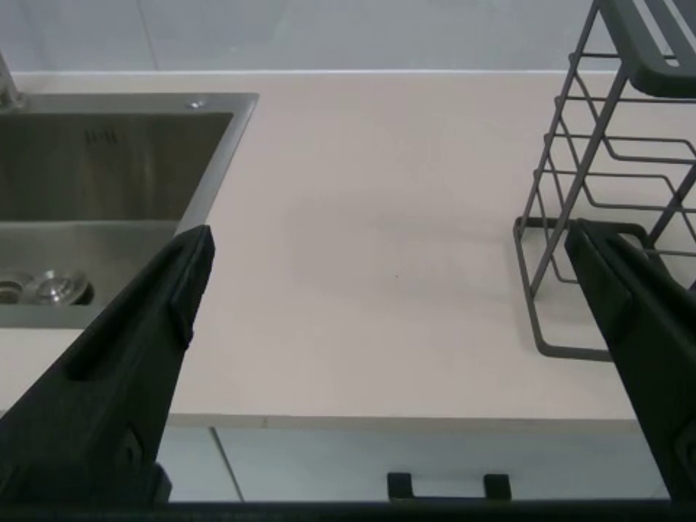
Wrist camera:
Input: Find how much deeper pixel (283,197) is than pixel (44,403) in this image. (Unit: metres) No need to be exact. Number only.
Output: 0.40
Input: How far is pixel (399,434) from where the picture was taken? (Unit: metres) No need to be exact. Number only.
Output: 0.33
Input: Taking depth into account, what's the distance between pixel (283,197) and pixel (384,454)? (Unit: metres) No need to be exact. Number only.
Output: 0.26
